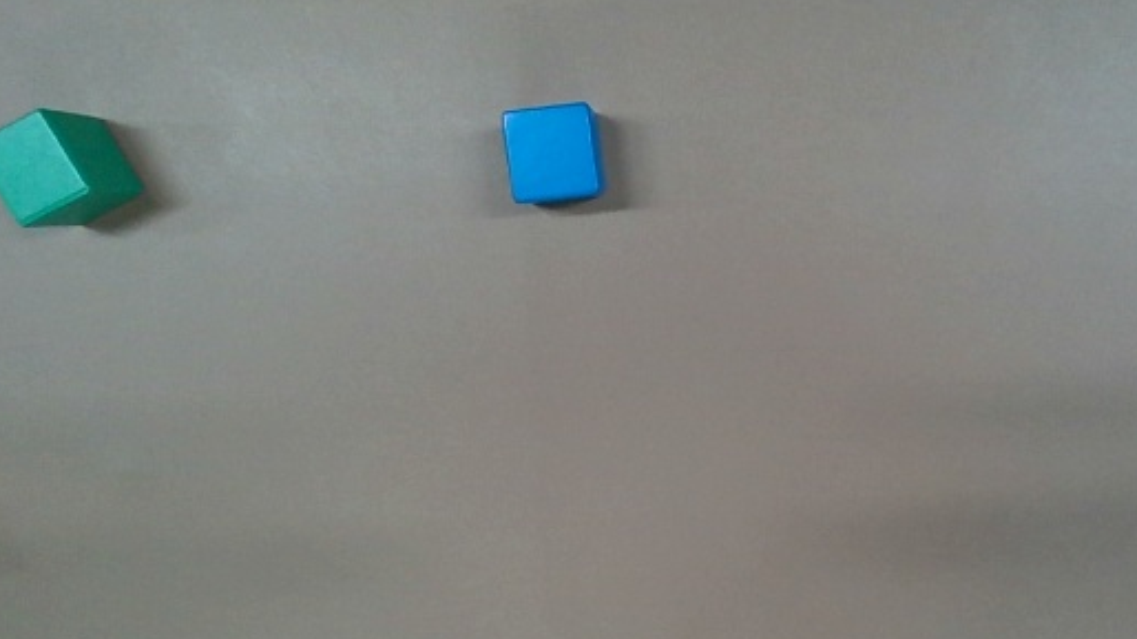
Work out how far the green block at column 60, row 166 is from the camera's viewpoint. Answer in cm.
46.9 cm.
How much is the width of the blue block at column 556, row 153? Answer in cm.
5.3 cm.
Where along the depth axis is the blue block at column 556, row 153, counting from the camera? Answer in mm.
472 mm.
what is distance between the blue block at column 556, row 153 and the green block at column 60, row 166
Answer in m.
0.274 m.
